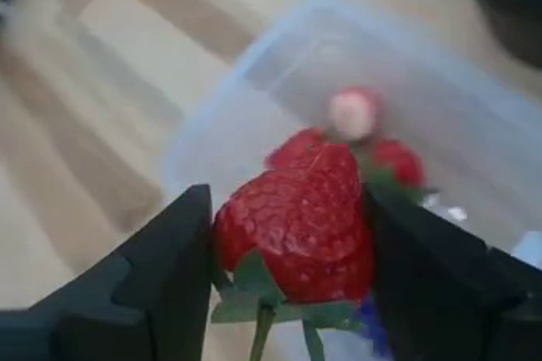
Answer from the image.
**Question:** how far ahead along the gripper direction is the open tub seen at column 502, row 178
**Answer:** 12.8 cm

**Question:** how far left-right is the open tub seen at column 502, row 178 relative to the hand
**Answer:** 12.0 cm right

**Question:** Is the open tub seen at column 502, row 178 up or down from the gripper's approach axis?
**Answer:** down

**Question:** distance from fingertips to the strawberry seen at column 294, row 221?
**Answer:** 1.9 cm

